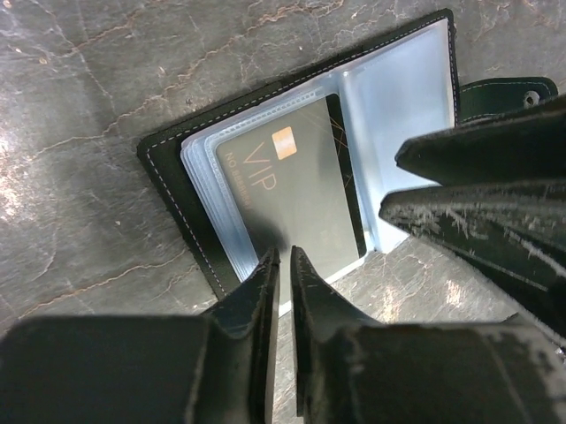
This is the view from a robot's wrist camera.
**Question:** Tell me how far into the scene the spot at pixel (239, 170) sits, measured from the camera. Report lengths in inches. Roughly is fine.
**Answer:** 5 inches, roughly.

**Question:** The spot at pixel (540, 39) further away than the spot at pixel (306, 204)?
**Answer:** yes

**Question:** i need the depth for the spot at pixel (292, 265)
Report lengths in inches. Roughly is fine.
**Answer:** It's about 5 inches away.

**Question:** Is the spot at pixel (257, 292) or the spot at pixel (430, 164) the nearer one?
**Answer:** I'd say the spot at pixel (257, 292).

**Question:** Let me know the depth of the spot at pixel (29, 116). Report lengths in inches. Roughly is fine.
**Answer:** Its depth is about 4 inches.

**Question:** Find the distance between the spot at pixel (292, 265) and the spot at pixel (430, 164). Report lengths in inches. Roughly is fine.
**Answer:** I get 3 inches.

